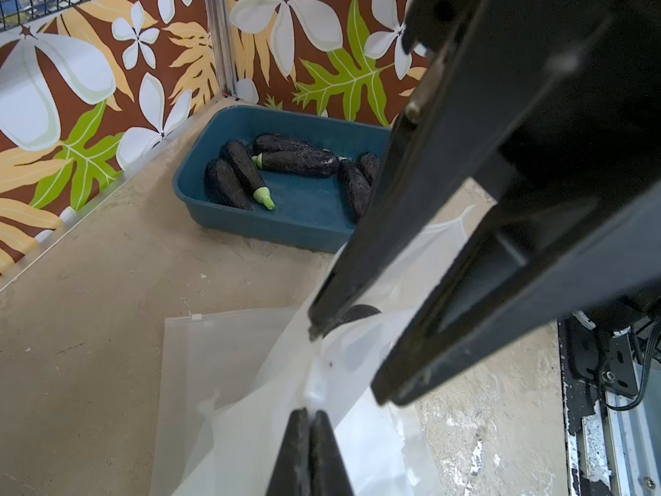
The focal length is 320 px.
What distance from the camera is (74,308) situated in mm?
400

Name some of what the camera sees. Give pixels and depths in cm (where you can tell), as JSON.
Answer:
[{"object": "blue tub", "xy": [262, 224]}, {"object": "eggplants", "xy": [297, 161], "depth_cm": 56.3}]

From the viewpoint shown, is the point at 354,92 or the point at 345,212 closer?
the point at 345,212

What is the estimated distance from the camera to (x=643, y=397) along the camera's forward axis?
1.359ft

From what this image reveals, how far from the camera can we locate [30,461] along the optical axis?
0.30m

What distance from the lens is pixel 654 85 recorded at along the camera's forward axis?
64 millimetres

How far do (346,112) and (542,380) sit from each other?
1.954 ft

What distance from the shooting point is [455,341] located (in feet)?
0.24

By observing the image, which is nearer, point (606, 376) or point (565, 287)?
point (565, 287)

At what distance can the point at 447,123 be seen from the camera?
0.07m

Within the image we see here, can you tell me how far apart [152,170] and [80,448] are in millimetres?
413

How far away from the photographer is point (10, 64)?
1.235ft

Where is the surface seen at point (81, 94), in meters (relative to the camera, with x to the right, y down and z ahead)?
(-0.379, -0.218, 0.471)

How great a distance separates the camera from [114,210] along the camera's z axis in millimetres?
503

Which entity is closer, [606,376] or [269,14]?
[606,376]

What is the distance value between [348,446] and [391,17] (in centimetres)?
63.3

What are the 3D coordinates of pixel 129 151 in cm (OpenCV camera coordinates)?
(-37.8, -17.0, 58.7)

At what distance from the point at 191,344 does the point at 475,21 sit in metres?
0.39
